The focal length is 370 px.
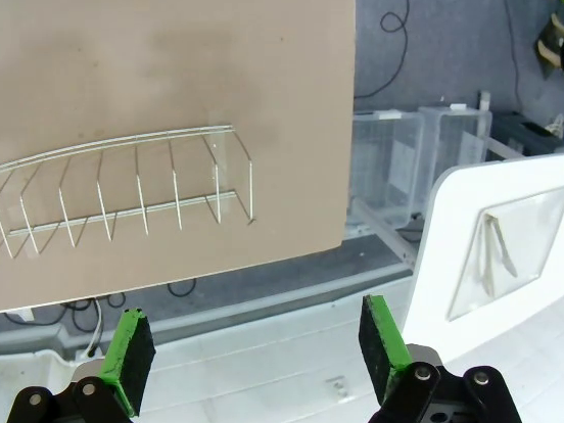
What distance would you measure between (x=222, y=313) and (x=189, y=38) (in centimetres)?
150.8

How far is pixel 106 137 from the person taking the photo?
380 millimetres

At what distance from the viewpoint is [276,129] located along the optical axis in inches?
17.54

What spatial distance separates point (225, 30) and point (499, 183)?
1.867ft

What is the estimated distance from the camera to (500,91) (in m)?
1.64

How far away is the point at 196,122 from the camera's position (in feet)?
1.34

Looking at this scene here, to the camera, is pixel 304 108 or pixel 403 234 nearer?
pixel 304 108

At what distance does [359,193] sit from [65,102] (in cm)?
143.3

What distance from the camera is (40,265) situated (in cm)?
41.3

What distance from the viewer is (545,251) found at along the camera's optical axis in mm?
839

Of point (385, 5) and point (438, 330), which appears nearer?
point (438, 330)

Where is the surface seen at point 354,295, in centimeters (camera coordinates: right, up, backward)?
(37.2, -42.8, -185.3)

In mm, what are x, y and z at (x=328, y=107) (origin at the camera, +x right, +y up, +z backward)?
(59, 130, -454)

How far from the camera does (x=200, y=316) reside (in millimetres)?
1676

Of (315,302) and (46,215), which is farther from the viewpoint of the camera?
(315,302)

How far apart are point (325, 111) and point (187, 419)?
4.199ft

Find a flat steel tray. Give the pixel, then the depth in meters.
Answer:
(525, 224), 0.727 meters

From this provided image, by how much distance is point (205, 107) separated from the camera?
40.5 centimetres
